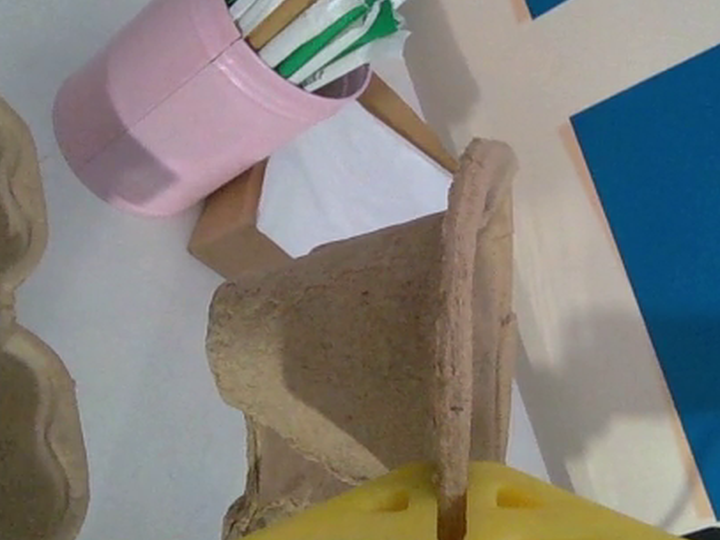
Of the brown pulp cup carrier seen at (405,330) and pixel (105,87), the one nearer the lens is the brown pulp cup carrier seen at (405,330).
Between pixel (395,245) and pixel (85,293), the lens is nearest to pixel (395,245).
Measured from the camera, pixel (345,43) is two hundred ninety-four millimetres away.
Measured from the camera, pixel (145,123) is three hundred seventy-four millimetres away.
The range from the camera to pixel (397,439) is one hundred twenty-six millimetres.
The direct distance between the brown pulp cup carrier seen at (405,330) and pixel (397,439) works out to twenty-one millimetres.
